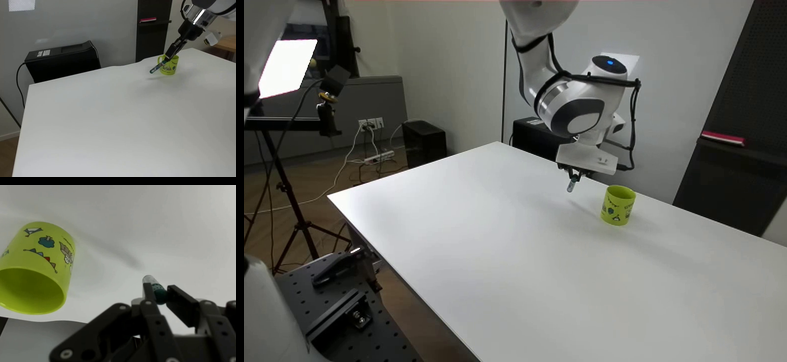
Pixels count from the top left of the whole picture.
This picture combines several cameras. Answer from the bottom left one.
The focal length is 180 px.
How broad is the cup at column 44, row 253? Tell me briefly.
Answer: That'd be about 8.2 centimetres.
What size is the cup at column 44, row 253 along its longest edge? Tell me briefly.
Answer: Best guess, 12.4 centimetres.
